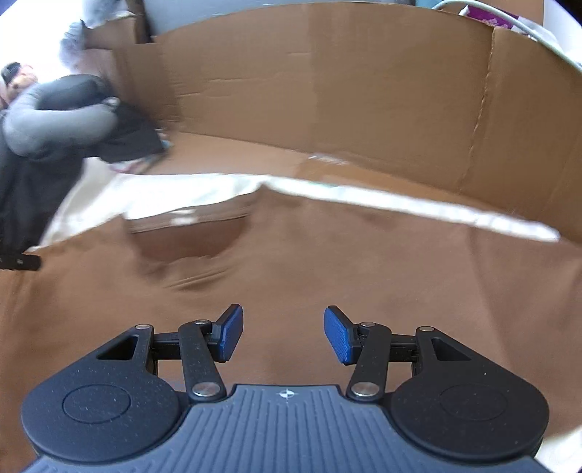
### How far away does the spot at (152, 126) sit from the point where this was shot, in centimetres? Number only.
44.5

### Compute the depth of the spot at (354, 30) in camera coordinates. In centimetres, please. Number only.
22.1

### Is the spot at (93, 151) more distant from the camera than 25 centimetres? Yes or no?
Yes.

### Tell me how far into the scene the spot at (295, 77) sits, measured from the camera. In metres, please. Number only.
0.304

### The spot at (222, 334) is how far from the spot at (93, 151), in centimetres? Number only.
45.0

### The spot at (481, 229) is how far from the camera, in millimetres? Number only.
206

